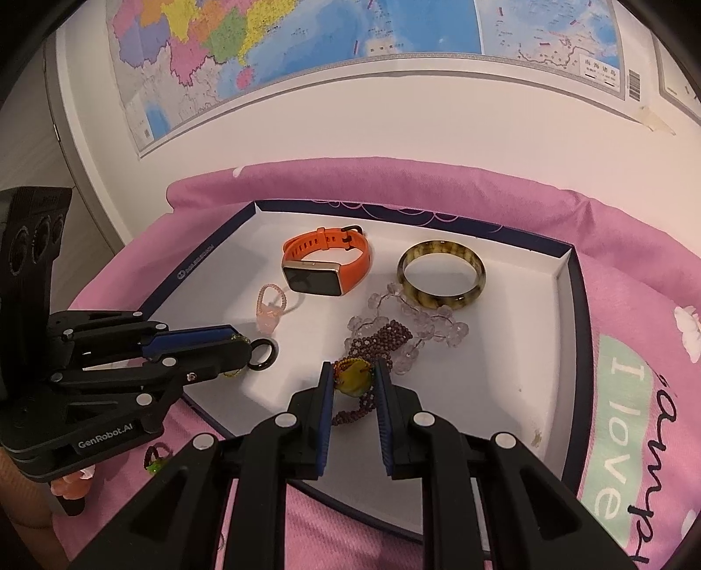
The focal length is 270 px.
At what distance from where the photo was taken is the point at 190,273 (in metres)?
0.213

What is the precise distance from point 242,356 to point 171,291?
121 mm

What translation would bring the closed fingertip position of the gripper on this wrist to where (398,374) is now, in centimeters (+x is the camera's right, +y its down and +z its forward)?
(2.3, 0.1, 0.8)

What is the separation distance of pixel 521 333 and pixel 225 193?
427mm

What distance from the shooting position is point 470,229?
0.174m

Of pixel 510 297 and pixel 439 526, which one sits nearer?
pixel 439 526

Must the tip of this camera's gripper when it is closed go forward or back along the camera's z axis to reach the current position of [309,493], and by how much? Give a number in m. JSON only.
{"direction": "back", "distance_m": 0.046}

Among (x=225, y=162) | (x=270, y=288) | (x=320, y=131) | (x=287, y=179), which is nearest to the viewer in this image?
(x=270, y=288)

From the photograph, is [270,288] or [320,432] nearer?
[320,432]

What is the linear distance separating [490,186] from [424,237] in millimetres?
88

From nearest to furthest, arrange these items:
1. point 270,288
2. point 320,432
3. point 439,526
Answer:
point 439,526
point 320,432
point 270,288

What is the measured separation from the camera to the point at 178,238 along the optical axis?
1.017 feet

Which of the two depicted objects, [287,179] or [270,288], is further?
[287,179]

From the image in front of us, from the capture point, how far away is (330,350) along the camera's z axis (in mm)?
155

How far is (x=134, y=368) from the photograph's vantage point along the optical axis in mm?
86

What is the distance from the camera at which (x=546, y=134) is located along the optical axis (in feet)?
0.496

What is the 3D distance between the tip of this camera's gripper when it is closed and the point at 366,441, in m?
0.033

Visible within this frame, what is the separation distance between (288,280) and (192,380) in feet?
0.322

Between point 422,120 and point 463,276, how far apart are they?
0.157 meters

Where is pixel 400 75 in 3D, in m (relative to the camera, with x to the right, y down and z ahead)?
(0.045, -0.209, 0.178)

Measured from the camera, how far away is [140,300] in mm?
233

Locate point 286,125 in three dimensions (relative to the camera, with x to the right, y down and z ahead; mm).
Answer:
(-80, -218, 271)

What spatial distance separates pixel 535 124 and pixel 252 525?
0.290m

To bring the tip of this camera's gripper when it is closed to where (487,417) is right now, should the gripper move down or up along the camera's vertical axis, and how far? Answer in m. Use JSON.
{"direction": "down", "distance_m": 0.020}

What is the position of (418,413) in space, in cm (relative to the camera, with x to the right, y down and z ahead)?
(2.1, 3.5, 7.9)

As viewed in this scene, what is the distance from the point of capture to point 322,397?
91 mm

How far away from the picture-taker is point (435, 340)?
0.478 feet
